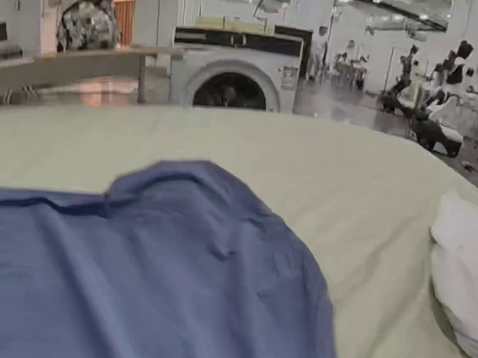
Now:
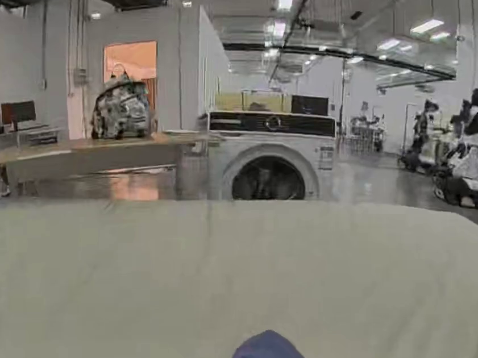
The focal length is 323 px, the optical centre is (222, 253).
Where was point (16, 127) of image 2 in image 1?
out of view
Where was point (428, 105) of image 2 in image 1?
[414, 50]
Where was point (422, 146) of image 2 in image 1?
[403, 89]
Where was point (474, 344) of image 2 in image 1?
[386, 232]
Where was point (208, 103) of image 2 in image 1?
[188, 27]
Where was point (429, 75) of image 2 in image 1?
[422, 24]
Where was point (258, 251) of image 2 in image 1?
[192, 142]
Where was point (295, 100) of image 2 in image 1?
[278, 30]
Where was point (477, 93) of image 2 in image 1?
[464, 45]
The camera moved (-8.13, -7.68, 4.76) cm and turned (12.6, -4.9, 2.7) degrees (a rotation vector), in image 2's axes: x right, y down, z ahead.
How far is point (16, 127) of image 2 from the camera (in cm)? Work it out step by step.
Same point in image 1: out of view, so can't triangulate
Estimated depth ≈ 451.8 cm
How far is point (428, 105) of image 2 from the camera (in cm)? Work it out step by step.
Same point in image 1: (414, 50)
Lens distortion: too large to triangulate
Estimated depth ≈ 516.7 cm
